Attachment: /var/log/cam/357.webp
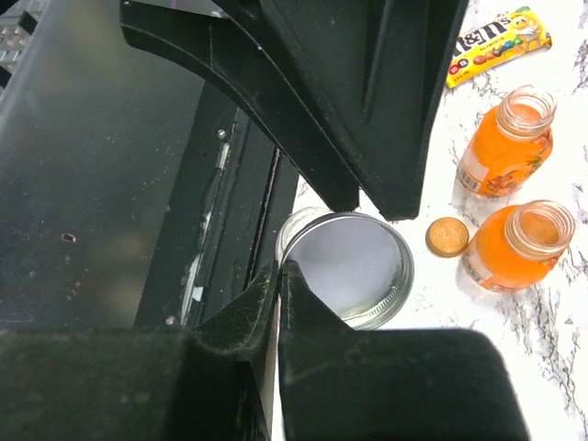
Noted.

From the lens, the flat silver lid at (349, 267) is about 6 inches away.
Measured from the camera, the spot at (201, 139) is 19 inches away.
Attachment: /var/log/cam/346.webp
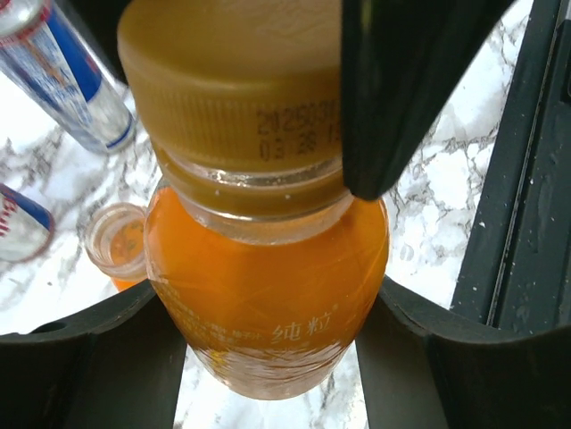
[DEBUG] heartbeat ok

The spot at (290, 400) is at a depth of 10 inches.
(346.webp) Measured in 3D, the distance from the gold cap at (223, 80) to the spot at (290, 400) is 10 inches.
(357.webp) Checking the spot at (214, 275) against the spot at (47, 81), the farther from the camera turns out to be the spot at (47, 81).
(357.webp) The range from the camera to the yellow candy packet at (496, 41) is 16 inches.
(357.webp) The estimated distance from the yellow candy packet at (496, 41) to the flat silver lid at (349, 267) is 16 inches.
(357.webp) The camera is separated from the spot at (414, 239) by 15 inches.
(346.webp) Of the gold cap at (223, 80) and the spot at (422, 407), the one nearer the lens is the gold cap at (223, 80).
